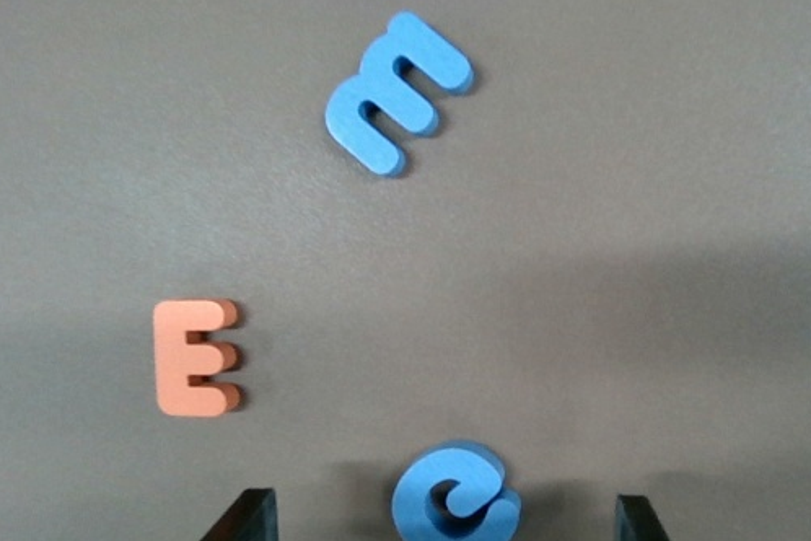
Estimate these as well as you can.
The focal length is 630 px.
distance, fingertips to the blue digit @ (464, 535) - 5mm
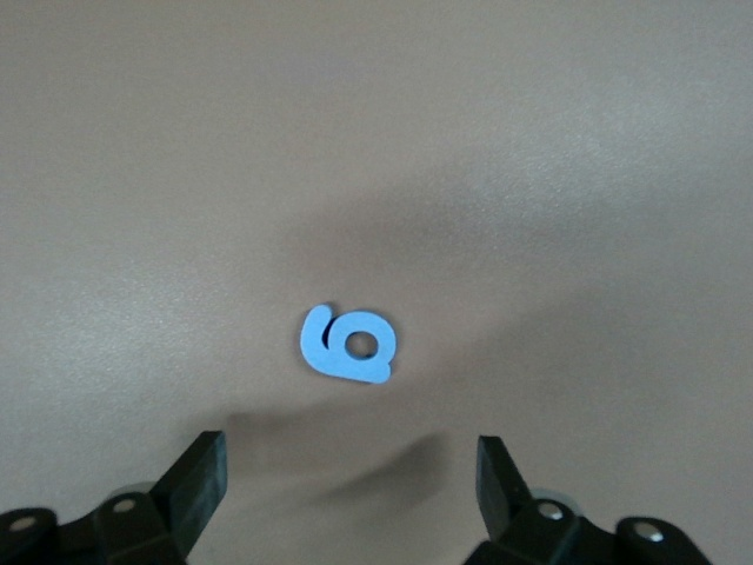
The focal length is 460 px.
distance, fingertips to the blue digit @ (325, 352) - 41mm
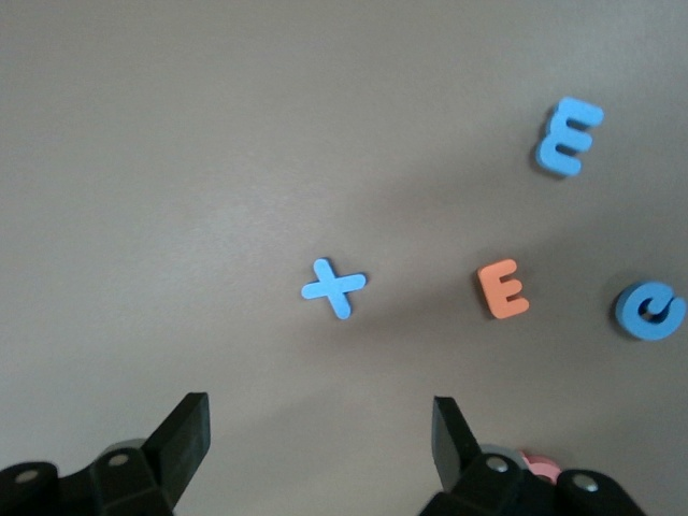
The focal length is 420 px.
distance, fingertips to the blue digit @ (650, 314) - 200mm
